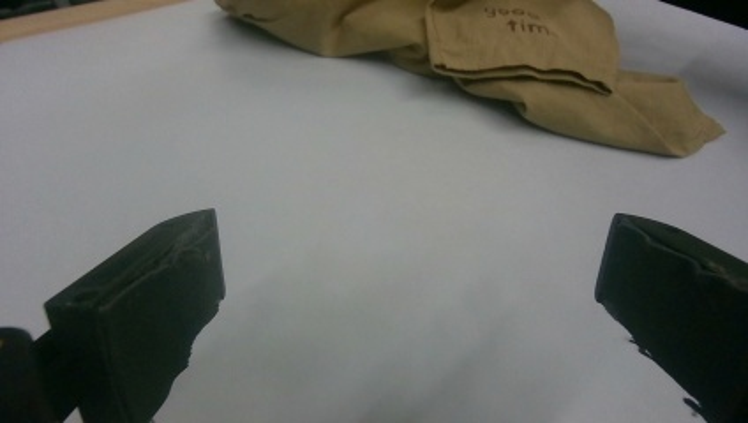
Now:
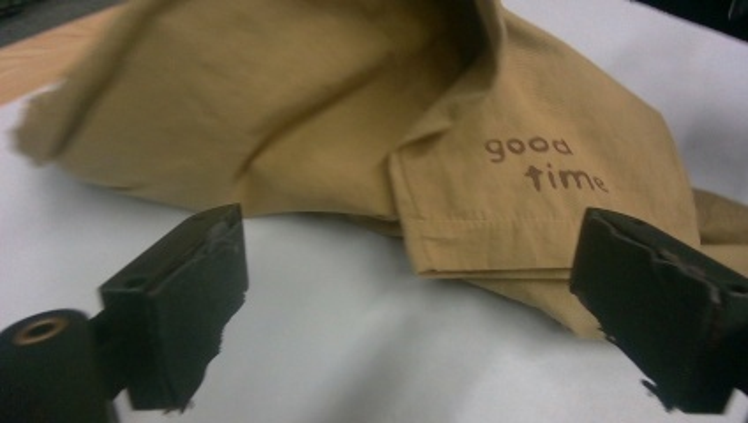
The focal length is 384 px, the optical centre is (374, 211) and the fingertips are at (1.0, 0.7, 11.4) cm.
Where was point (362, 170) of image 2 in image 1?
[409, 20]
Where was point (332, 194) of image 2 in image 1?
[389, 32]
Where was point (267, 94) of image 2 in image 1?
out of view
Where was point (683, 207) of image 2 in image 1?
[609, 53]
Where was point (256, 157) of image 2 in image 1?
[347, 14]
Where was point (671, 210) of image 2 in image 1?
[600, 54]
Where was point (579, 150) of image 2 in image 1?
[543, 17]
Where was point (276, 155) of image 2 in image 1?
[359, 14]
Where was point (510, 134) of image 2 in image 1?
[501, 5]
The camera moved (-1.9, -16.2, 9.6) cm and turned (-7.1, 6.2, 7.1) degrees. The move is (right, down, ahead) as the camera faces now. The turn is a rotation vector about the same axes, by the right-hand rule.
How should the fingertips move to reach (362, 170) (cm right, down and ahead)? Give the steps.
Match in image 1: (409, 20)
Lens distortion: small
With the camera's turn undone = (409, 20) rotated by (7.1, -6.2, -7.1) degrees = (340, -44)
Shift in y = -44 − 170 = -214 px
Pixels from centre = -44 − 211 = -255 px
Depth = (focal length × move down − pixels from centre × move ahead) ÷ shift = (384 × (-16.2) − (-255) × 9.6) ÷ (-214) = (-6220.8 − (-2448)) ÷ (-214) = -3772.8 ÷ (-214) = 17.6 cm
Right of the camera = (x − centre x) × depth ÷ focal length = (362 − 374) × 17.6 ÷ 384 = -0.6 cm
Down from the camera = (y − centre y) × depth ÷ focal length = (170 − 211) × 17.6 ÷ 384 = -1.9 cm
Offset = (right, down, depth) − fingertips = (-0.6, -1.9, 17.6) − (1.0, 0.7, 11.4) = (-1.6, -2.6, 6.2) cm
Between the fingers? no
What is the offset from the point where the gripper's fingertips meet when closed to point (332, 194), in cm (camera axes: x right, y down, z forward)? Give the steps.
Match in image 1: (389, 32)
Lens distortion: small
With the camera's turn undone = (389, 32) rotated by (7.1, -6.2, -7.1) degrees = (320, -29)
Shift in y = -29 − 194 = -223 px
Pixels from centre = -29 − 211 = -240 px
Depth = (focal length × move down − pixels from centre × move ahead) ÷ shift = (384 × (-16.2) − (-240) × 9.6) ÷ (-223) = (-6220.8 − (-2304)) ÷ (-223) = -3916.8 ÷ (-223) = 17.6 cm
Right of the camera = (x − centre x) × depth ÷ focal length = (332 − 374) × 17.6 ÷ 384 = -1.9 cm
Down from the camera = (y − centre y) × depth ÷ focal length = (194 − 211) × 17.6 ÷ 384 = -0.8 cm
Offset = (right, down, depth) − fingertips = (-1.9, -0.8, 17.6) − (1.0, 0.7, 11.4) = (-2.9, -1.5, 6.2) cm
Between the fingers? no
